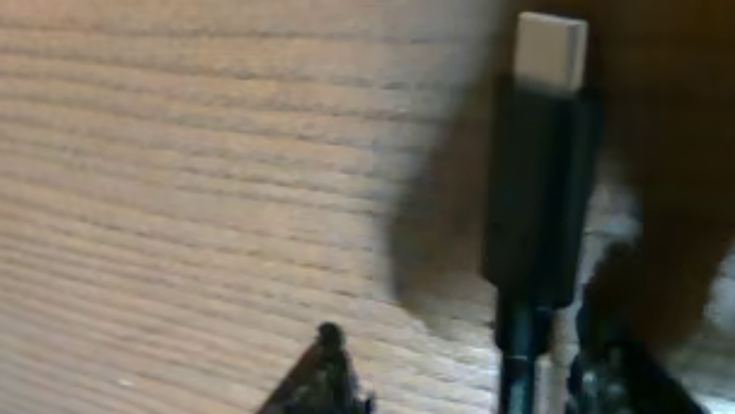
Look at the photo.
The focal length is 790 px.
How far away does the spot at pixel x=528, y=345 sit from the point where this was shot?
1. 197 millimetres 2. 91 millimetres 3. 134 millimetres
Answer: 2
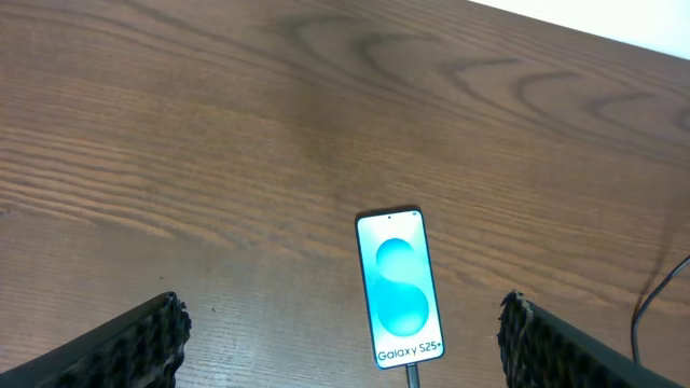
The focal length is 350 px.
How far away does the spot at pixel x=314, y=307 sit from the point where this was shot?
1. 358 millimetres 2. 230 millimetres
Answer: 1
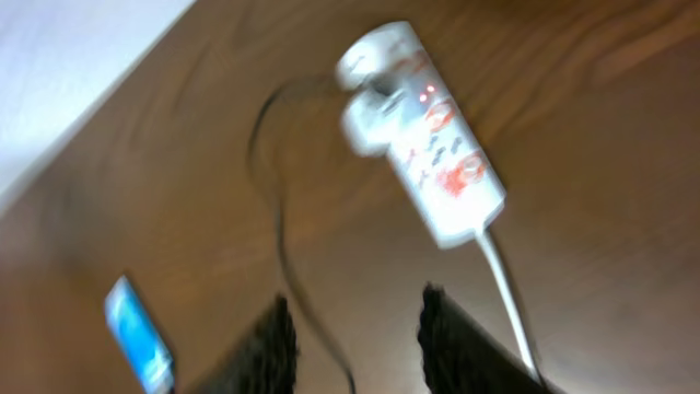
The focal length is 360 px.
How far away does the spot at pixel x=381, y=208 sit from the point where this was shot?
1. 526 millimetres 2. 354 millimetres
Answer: 2
